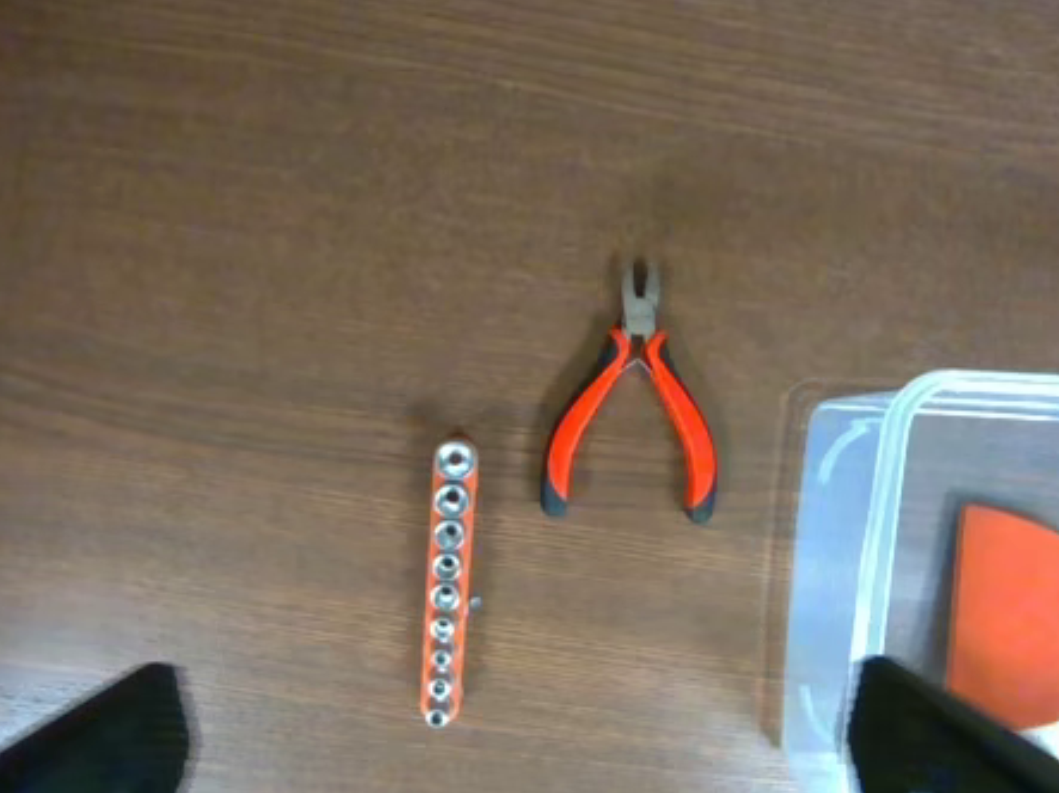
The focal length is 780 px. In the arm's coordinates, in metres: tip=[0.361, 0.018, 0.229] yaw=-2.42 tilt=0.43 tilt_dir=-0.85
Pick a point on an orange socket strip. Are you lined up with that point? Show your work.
Orange socket strip: pixel (455, 464)
Where the gripper would land: (519, 491)
Offset right in the image ≈ -0.026 m
Offset up in the image ≈ 0.012 m
Image right, in the arm's axes = (cos(yaw), sin(yaw)) = (cos(-2.42), sin(-2.42)) = (-0.751, -0.661)
Image up, in the arm's axes = (-sin(yaw), cos(yaw)) = (0.661, -0.751)
Move = offset right × image right + offset up × image up = -0.026 × (-0.751, -0.661) + 0.012 × (0.661, -0.751) = (0.027, 0.008) m
Goal = tip + move = (0.361, 0.018) + (0.027, 0.008) = (0.388, 0.026) m
Distance to move = √(0.027² + 0.008²) = 0.028 m
Lined up (within 0.02 m)? 0.028 ≥ 0.02, so no
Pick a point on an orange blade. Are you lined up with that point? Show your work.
Orange blade: pixel (1029, 576)
Where the gripper would land: (519, 491)
Offset right in the image ≈ 0.218 m
Offset up in the image ≈ -0.034 m
Image right, in the arm's axes = (cos(yaw), sin(yaw)) = (cos(-2.42), sin(-2.42)) = (-0.751, -0.661)
Image up, in the arm's axes = (-sin(yaw), cos(yaw)) = (0.661, -0.751)
Move = offset right × image right + offset up × image up = 0.218 × (-0.751, -0.661) + (-0.034) × (0.661, -0.751) = (-0.186, -0.119) m
Goal = tip + move = (0.361, 0.018) + (-0.186, -0.119) = (0.175, -0.101) m
Distance to move = √((-0.186)² + (-0.119)²) = 0.221 m
Lined up (within 0.02 m)? 0.221 ≥ 0.02, so no
